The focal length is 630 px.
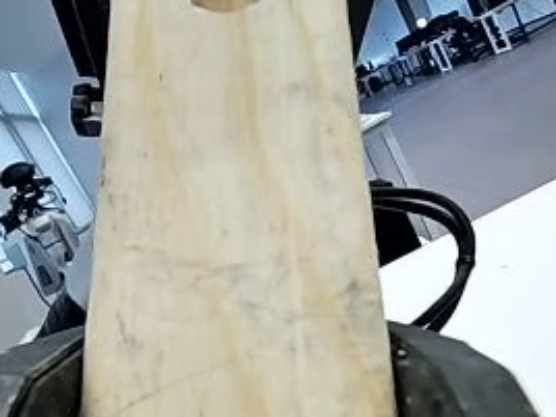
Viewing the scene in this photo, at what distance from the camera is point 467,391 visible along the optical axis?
0.065 meters

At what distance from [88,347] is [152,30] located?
0.173ft

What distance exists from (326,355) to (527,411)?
2.4cm

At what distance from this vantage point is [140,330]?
79 mm

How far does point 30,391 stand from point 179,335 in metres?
0.020

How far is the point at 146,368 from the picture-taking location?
0.077 metres

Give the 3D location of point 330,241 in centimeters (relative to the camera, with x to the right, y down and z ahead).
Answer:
(0.7, 0.5, 8.6)

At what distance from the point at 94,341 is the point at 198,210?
23mm

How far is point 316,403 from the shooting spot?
73 millimetres

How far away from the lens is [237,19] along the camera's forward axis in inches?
4.16

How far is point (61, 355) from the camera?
0.248 feet

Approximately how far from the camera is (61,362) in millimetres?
75

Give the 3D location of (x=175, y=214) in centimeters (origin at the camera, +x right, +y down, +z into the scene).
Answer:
(-1.4, 0.1, 8.8)

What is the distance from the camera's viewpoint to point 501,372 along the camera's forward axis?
70mm

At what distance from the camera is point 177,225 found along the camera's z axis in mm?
87

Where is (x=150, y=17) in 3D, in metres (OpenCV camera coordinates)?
(-0.021, -0.030, 0.106)
